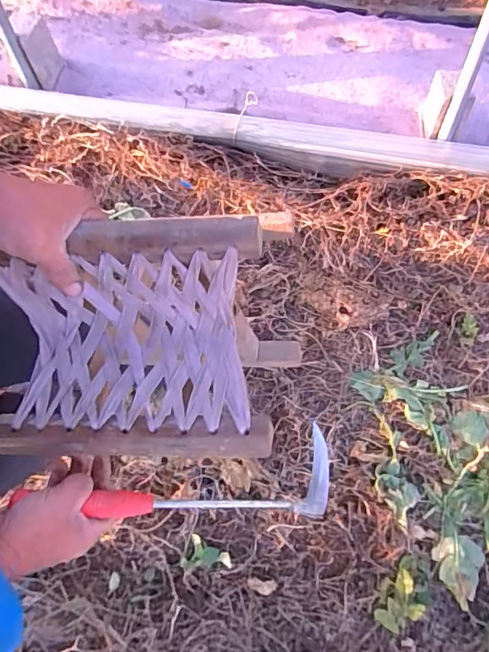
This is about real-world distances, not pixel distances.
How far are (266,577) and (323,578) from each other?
0.436 ft

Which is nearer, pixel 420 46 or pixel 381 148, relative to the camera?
pixel 381 148

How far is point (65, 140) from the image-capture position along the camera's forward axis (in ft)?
3.81

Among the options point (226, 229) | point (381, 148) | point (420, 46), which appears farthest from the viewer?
point (420, 46)

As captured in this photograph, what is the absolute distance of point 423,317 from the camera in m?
1.17

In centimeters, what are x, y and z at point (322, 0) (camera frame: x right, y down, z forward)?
(25.0, -104.5, 134.6)

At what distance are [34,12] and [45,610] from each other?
4.966 ft

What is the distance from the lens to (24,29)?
1.06 m

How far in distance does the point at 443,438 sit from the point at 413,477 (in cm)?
11.9

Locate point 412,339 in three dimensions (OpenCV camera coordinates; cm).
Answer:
(43.1, 2.1, 115.6)

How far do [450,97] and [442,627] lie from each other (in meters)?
1.19

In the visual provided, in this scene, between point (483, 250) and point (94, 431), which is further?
point (483, 250)

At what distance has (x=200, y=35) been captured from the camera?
1254 millimetres

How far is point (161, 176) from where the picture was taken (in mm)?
1185

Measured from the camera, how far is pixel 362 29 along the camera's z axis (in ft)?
3.95

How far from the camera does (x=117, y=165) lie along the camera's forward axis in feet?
3.93

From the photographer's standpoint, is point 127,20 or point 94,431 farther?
point 127,20

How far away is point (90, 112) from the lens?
3.718 ft

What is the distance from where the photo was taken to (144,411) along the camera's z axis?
0.47 meters

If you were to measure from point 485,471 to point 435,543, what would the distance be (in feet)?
0.68

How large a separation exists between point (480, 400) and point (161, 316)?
0.95 meters

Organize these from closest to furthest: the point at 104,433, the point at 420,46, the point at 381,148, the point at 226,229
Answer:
the point at 226,229
the point at 104,433
the point at 381,148
the point at 420,46

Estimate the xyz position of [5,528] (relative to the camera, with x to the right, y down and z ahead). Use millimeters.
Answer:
(-204, 169, 463)
